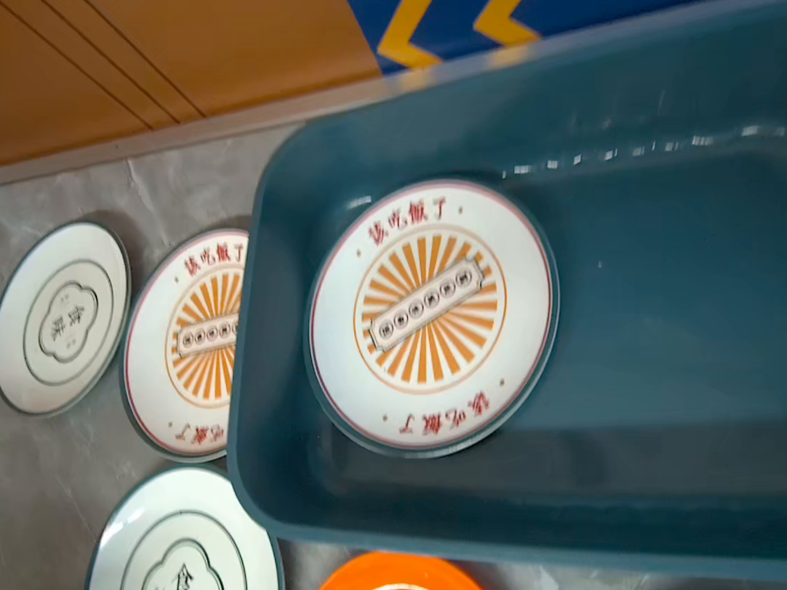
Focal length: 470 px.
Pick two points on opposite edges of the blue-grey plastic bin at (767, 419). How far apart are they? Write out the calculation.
Real size ≈ 24.6 cm
Edge pixels: (623, 567), (638, 36)
Apparent size = √((638 − 623)² + (567 − 36)²) = 531 px
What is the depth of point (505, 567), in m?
0.28
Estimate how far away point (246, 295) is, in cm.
29.6
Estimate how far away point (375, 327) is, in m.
0.33
